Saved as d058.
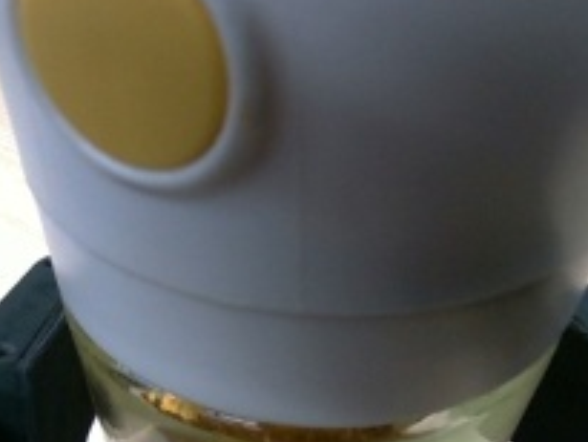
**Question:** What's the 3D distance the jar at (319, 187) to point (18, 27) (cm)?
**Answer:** 2.5 cm

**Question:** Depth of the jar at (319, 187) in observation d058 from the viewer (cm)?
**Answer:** 4.5 cm

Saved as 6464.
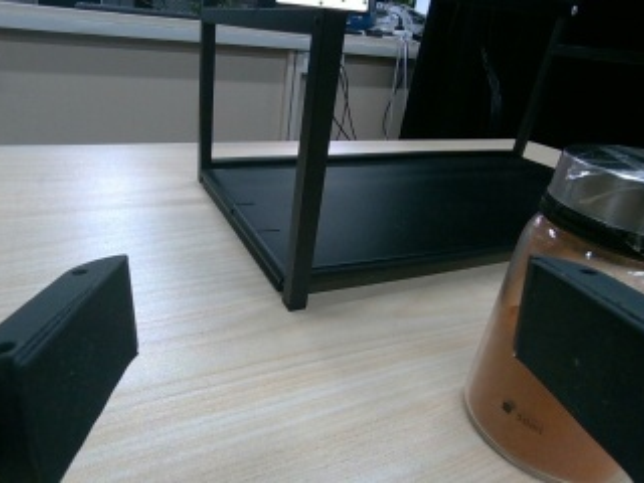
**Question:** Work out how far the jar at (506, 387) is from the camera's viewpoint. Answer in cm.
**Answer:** 20.2 cm

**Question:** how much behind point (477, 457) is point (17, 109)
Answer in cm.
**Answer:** 118.8 cm

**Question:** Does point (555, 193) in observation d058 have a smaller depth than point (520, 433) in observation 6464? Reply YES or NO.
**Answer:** YES

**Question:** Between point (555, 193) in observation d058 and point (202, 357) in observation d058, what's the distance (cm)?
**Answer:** 3.3 cm

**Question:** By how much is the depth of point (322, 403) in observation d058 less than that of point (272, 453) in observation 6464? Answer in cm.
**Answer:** 14.0 cm

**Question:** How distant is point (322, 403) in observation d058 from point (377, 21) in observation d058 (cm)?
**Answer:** 3.6 cm

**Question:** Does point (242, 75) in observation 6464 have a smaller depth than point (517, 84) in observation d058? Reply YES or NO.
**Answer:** NO

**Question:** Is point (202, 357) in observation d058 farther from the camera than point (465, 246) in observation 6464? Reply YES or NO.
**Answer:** NO

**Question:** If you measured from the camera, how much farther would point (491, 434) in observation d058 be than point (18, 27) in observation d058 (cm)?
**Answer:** 2.8 cm

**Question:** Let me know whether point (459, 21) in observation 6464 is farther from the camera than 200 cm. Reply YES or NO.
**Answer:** NO

